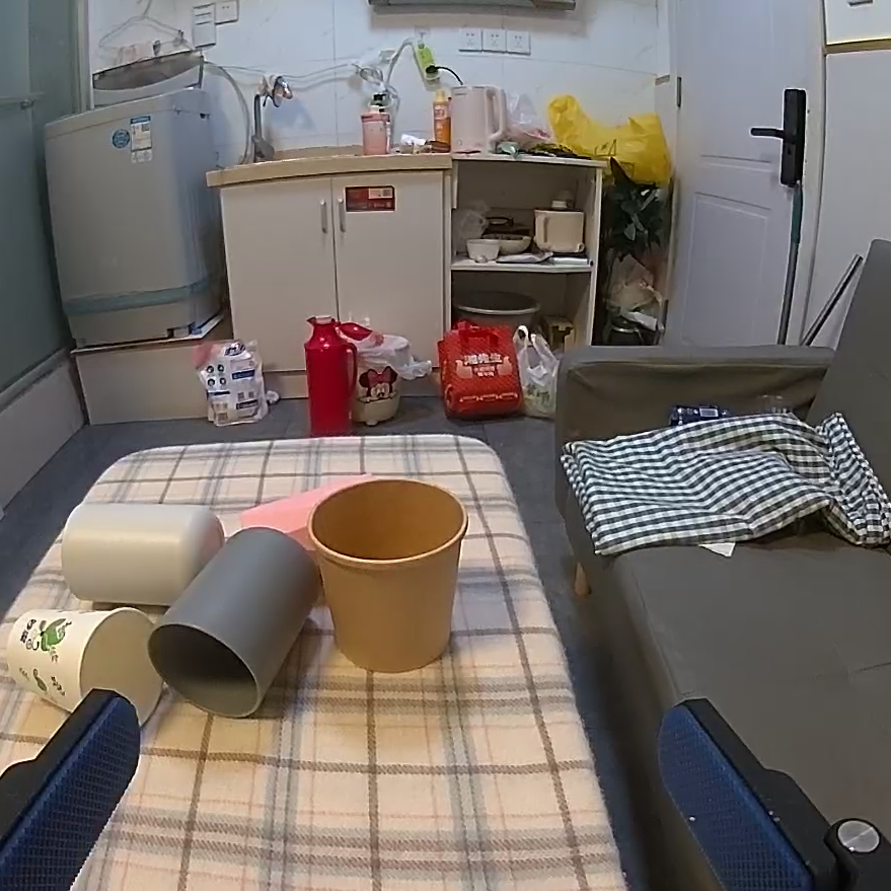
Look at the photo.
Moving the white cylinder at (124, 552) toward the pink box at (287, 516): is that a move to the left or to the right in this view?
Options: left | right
right
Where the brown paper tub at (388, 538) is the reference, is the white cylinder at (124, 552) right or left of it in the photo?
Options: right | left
left
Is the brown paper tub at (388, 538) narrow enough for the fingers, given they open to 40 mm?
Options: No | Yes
No
